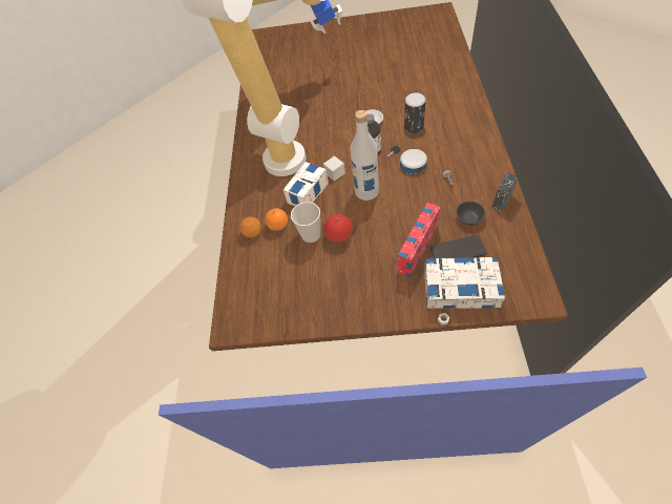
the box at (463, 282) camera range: 1.1 m
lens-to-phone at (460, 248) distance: 1.2 m
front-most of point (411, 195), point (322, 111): point (411, 195)
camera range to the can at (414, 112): 1.4 m
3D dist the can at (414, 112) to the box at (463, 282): 0.6 m
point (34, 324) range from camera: 2.1 m
